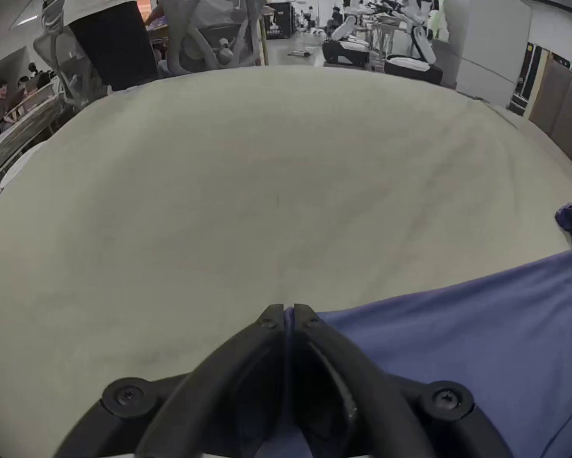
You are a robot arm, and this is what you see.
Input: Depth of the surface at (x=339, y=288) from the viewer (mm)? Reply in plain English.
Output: In camera coordinates, the surface at (x=339, y=288) has a depth of 155 mm.
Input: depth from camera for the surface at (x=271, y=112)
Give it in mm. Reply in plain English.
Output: The surface at (x=271, y=112) sits 340 mm from the camera.
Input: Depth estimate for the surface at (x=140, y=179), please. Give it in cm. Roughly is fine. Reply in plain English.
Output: Along the camera's viewing axis, the surface at (x=140, y=179) is 24 cm out.
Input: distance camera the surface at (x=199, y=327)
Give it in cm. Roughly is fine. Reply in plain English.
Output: Along the camera's viewing axis, the surface at (x=199, y=327) is 14 cm out.
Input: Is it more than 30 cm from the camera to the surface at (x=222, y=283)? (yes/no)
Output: no
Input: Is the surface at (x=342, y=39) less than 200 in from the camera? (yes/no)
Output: yes
